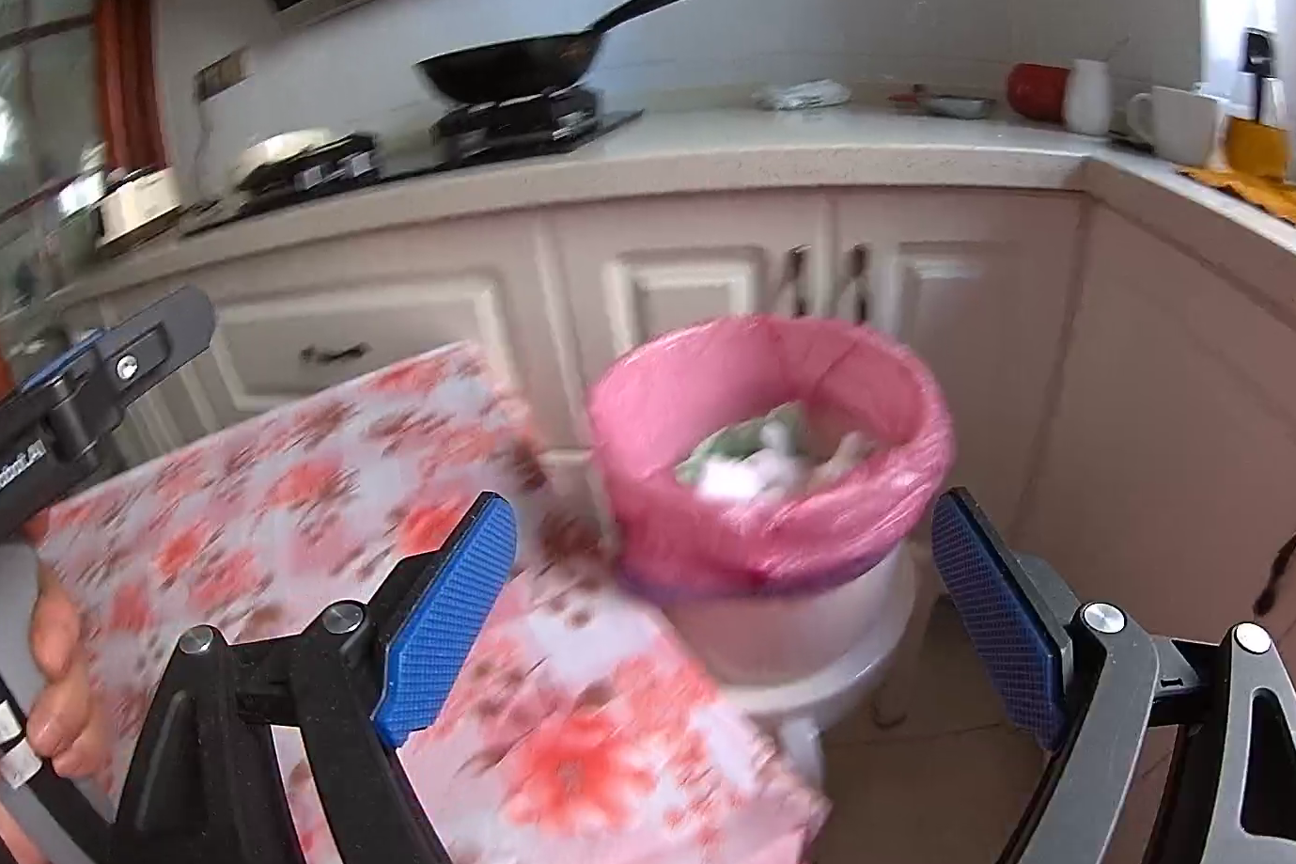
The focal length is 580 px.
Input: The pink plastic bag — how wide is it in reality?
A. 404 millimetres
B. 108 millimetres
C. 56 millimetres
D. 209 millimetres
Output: D
